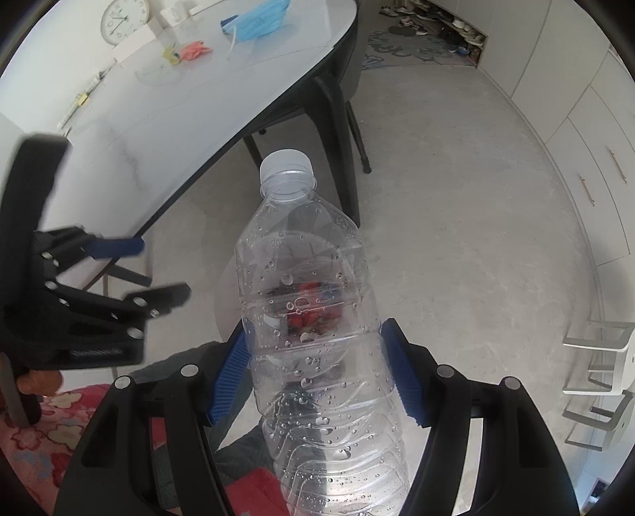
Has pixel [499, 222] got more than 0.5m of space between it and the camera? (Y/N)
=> Y
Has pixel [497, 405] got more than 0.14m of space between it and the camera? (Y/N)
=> N
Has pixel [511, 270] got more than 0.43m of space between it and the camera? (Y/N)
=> Y
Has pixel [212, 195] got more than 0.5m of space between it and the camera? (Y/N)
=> Y
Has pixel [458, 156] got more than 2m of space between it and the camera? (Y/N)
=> N
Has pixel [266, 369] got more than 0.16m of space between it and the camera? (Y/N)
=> N
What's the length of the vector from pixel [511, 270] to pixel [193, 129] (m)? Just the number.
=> 1.155
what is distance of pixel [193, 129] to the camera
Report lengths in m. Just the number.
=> 0.221
